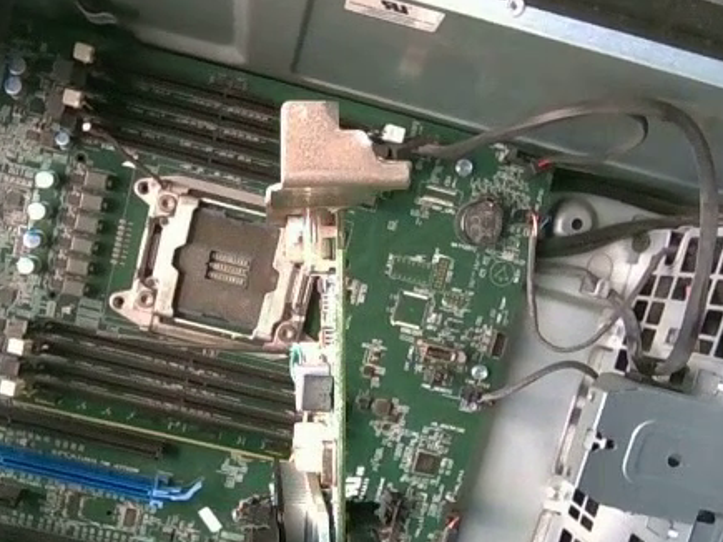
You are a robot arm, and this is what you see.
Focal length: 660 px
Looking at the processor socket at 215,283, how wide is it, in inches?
about 3 inches

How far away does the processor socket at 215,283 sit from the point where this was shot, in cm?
about 31 centimeters

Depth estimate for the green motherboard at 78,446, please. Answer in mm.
about 325 millimeters

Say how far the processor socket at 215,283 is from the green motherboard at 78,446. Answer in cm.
about 11 centimeters

